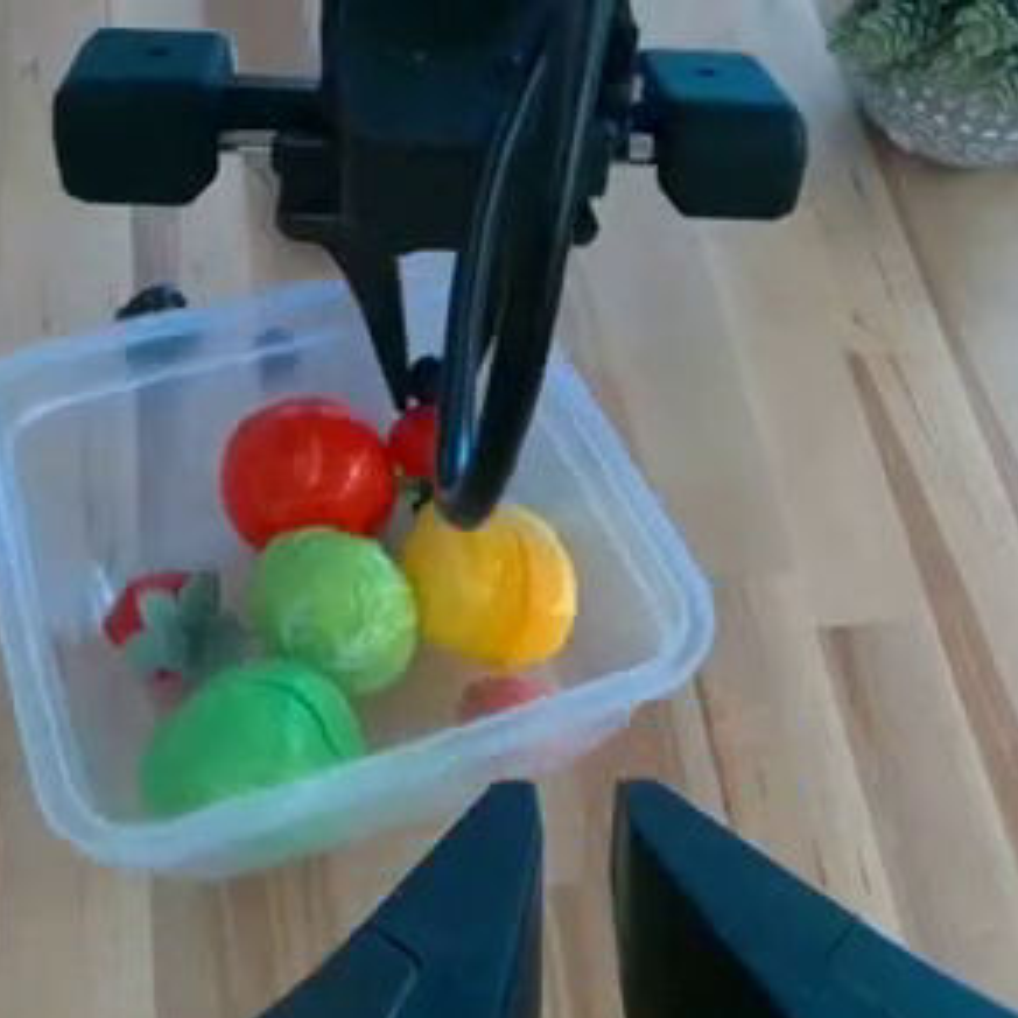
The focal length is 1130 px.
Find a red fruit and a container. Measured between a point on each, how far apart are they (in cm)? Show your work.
Red fruit: pixel (302, 460), depth ≈ 34.9 cm
Container: pixel (106, 407), depth ≈ 40.0 cm
Difference in the image plane ≈ 8.2 cm
Depth difference = 40.0 - 34.9 = 5.1 cm
Distance = sqrt(difference in the image plane^2 + depth difference^2) = sqrt(8.2^2 + 5.1^2) = 9.7 cm
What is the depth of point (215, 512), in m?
0.399
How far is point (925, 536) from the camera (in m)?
0.428
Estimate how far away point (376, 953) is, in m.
0.070
